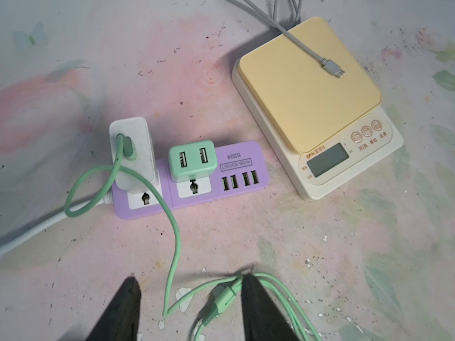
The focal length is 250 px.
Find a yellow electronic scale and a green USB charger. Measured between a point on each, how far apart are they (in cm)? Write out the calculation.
Yellow electronic scale: pixel (330, 130), depth ≈ 27.3 cm
Green USB charger: pixel (191, 159), depth ≈ 21.7 cm
Difference in the image plane ≈ 15.2 cm
Depth difference = 27.3 - 21.7 = 5.6 cm
Total distance = √(difference in the image plane² + depth difference²) = √(15.2² + 5.6²) = 16.2 cm
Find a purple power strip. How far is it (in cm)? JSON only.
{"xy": [241, 159], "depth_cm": 26.4}
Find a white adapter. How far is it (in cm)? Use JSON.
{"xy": [133, 126], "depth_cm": 21.0}
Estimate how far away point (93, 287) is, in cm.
25.4
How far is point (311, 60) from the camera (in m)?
0.292
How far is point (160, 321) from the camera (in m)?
0.249
